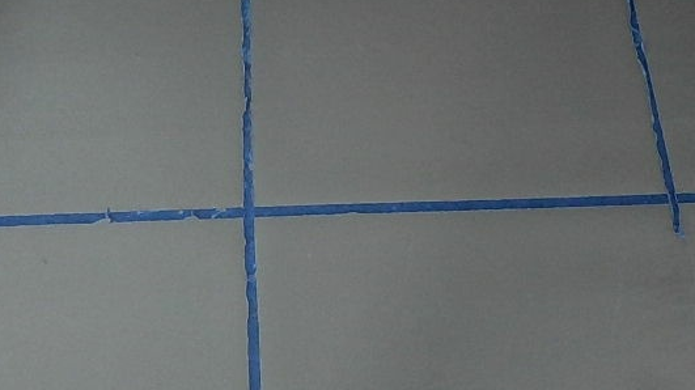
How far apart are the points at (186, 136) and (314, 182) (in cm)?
13.0
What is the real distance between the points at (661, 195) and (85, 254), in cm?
54.0
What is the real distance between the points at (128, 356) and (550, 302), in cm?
37.6
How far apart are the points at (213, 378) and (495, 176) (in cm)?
31.8
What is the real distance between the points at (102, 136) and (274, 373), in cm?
27.2
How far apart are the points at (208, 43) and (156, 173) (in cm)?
14.4
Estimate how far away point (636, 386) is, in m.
0.78
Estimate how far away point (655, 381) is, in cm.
78.5
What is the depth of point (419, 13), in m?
0.93
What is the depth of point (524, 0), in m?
0.94
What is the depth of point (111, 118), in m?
0.87
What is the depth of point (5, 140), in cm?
85.1
